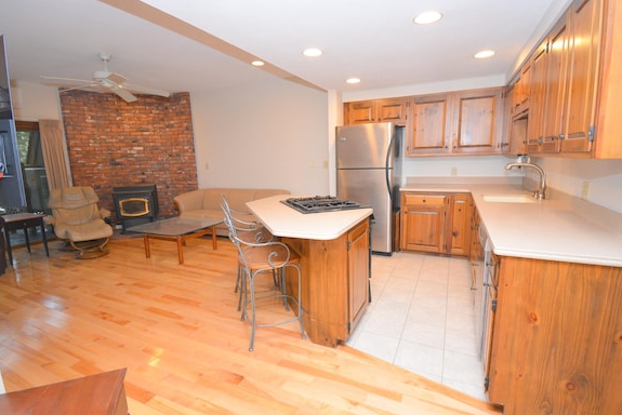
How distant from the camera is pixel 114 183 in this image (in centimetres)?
570

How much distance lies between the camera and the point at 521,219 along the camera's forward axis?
1.97m

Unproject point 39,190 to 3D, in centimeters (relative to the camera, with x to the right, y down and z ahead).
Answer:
(-457, -28, 509)

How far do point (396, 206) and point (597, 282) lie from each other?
2.72 m

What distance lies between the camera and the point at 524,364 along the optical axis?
1.49 metres

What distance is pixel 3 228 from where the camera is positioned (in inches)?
160

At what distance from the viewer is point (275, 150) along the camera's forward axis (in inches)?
205

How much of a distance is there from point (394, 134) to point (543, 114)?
192 cm

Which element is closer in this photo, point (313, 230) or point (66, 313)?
point (313, 230)

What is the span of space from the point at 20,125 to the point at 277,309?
510 cm

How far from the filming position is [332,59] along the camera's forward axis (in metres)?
2.80

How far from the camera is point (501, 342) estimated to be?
1509 mm

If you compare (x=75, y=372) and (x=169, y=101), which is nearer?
(x=75, y=372)

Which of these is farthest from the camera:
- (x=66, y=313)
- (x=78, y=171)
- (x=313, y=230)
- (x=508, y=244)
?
(x=78, y=171)

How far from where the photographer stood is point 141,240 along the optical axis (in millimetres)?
5131

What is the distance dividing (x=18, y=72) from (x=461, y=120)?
19.6ft

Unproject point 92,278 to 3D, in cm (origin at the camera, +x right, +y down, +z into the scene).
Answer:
(-258, 83, 358)

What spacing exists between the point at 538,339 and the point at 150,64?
469 centimetres

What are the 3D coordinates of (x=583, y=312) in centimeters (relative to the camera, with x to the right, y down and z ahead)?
(120, 46, 136)

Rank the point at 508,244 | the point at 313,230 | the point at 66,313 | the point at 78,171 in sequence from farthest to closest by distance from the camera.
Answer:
1. the point at 78,171
2. the point at 66,313
3. the point at 313,230
4. the point at 508,244

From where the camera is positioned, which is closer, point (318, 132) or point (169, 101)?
point (318, 132)

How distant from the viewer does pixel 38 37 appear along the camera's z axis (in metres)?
2.98

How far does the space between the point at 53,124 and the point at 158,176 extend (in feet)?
5.75
